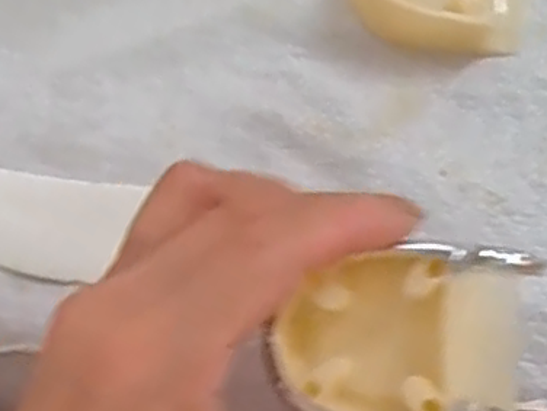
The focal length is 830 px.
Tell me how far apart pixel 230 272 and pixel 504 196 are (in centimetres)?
12.3

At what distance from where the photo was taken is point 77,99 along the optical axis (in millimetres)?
300

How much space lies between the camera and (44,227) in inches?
11.40

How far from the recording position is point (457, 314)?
199 mm

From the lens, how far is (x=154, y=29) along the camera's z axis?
0.30m

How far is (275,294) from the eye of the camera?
0.18m

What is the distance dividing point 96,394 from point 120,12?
0.566ft

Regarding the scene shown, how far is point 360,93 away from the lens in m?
0.29

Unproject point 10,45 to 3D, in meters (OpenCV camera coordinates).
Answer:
(-0.091, -0.056, 0.307)

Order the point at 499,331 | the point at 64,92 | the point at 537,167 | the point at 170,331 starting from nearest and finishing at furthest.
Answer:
the point at 170,331 < the point at 499,331 < the point at 537,167 < the point at 64,92

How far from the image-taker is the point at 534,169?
0.888 ft

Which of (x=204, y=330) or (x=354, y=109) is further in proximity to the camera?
(x=354, y=109)

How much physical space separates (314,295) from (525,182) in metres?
0.10

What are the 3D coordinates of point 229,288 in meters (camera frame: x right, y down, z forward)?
(-0.009, 0.018, 0.179)

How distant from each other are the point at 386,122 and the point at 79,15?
4.57 inches

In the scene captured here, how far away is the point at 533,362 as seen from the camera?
0.827 ft

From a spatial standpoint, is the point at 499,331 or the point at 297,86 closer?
the point at 499,331

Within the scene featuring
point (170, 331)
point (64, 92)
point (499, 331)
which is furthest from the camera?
point (64, 92)

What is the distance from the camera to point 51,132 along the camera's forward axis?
0.30 meters

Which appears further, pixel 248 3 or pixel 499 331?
pixel 248 3

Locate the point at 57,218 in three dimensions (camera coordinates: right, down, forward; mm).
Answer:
(-72, 5, 290)

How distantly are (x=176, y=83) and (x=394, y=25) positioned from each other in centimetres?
7.9

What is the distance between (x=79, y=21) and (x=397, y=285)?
16.7 centimetres
